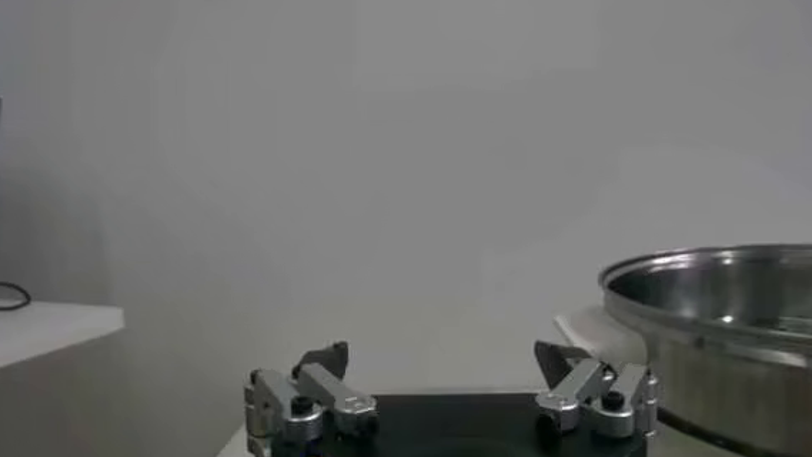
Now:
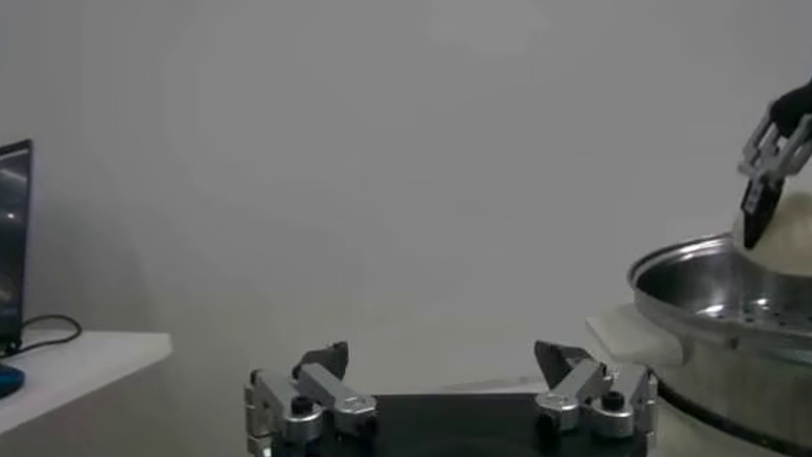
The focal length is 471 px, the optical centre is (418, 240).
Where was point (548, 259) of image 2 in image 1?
[522, 267]
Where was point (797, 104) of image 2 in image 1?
moved
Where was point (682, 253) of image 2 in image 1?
[654, 264]
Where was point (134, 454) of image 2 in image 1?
[77, 441]
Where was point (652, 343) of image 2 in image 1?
[618, 342]
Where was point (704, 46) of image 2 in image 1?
[686, 71]
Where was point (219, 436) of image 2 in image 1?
[169, 426]
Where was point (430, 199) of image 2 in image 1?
[409, 197]
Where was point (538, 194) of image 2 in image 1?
[517, 202]
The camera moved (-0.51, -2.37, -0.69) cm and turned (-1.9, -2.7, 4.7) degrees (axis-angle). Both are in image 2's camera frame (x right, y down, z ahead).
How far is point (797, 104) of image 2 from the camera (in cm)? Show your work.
Same point in image 1: it moved, so can't triangulate
Depth ≈ 31.9 cm
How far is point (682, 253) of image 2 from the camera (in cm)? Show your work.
Same point in image 1: (654, 264)
Lens distortion: small
With the camera's turn undone = (654, 264) rotated by (1.9, 2.7, -4.7) degrees = (683, 228)
Disparity in y = 228 - 253 = -25 px
Pixels from centre = 228 - 240 = -12 px
Depth = (focal length · move down - pixels from centre · move ahead) / disparity = (471 · (-2.37) - (-12) · (-0.69)) / (-25) = (-1116.27 - 8.28) / (-25) = -1124.55 / (-25) = 45.0 cm
